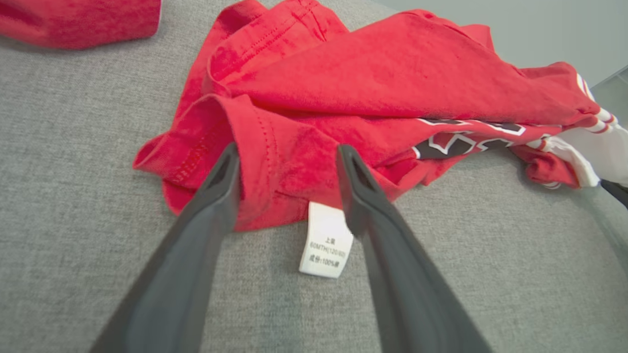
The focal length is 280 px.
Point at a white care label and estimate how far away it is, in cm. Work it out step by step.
Pixel: (327, 247)
Endpoints: (322, 276), (333, 207)
Apparent size = √((333 − 322)² + (276 − 207)²) = 70 px
Real size ≈ 3.1 cm
Depth = focal length × real size / apparent size = 280 × 3.1 / 70 = 12.4 cm
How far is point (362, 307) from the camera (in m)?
0.127
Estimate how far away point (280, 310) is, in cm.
11.5
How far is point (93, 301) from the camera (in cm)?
9.5
